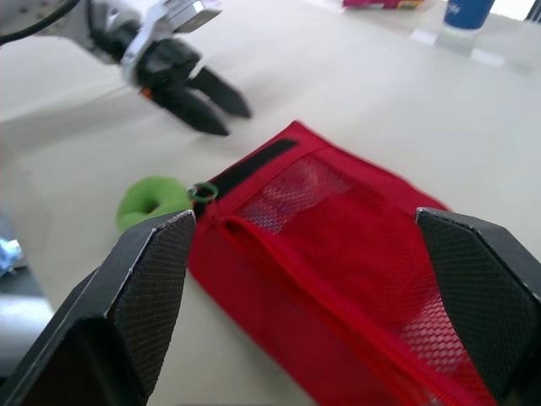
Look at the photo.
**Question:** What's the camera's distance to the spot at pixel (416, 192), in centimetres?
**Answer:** 26.7

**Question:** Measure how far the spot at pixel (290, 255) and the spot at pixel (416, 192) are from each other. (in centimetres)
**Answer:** 12.1

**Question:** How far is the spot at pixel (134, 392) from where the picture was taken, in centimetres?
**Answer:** 6.5

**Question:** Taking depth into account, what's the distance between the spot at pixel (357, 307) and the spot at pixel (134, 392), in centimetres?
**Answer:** 16.4

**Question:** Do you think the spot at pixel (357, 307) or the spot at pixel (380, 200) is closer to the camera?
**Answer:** spot at pixel (357, 307)

